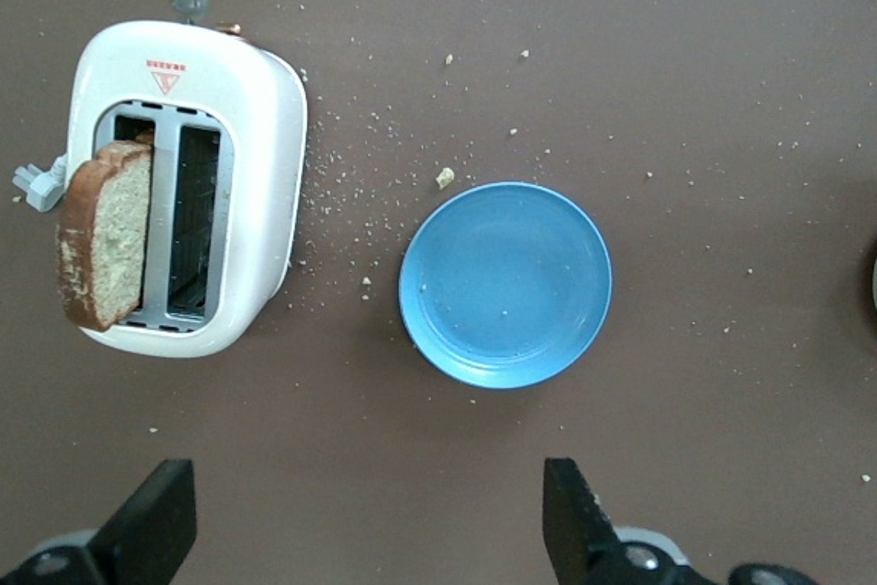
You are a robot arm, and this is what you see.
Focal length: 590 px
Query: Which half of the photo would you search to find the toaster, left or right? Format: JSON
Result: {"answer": "left"}
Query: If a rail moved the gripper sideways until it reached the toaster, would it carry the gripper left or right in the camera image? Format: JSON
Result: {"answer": "left"}
